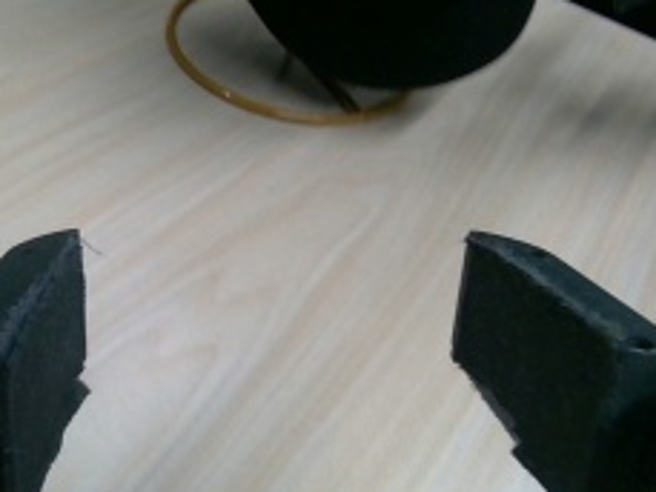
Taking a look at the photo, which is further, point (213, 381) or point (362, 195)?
point (362, 195)

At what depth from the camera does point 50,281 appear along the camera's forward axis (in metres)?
0.078

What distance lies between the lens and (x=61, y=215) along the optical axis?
0.260m

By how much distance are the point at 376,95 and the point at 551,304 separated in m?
0.319

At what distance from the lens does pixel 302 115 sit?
1.143 feet

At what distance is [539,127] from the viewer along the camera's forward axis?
1.354 feet

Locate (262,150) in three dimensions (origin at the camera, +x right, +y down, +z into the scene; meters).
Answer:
(-0.036, -0.051, 0.326)

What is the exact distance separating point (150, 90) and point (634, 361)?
307 millimetres

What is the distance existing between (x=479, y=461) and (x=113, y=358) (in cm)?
14.2

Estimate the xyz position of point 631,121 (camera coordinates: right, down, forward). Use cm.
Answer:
(19.5, -8.2, 44.5)

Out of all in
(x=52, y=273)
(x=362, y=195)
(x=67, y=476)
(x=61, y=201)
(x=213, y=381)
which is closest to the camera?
(x=52, y=273)

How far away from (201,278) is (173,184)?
5.8 cm

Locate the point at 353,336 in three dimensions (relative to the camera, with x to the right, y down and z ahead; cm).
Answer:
(0.9, 3.7, 26.6)

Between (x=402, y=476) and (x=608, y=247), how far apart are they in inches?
7.35

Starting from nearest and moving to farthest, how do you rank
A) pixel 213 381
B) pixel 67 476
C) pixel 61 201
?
1. pixel 67 476
2. pixel 213 381
3. pixel 61 201

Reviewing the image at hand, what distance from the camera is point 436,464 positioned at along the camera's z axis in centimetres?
23.9

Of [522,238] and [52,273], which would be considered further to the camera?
[522,238]

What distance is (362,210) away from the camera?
1.043 ft

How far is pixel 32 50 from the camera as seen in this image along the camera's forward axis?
0.329m

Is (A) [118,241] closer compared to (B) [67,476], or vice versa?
(B) [67,476]

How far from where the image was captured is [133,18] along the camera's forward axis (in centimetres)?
37.5

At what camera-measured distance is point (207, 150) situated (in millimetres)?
314

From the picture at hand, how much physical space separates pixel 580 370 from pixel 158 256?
0.686 feet
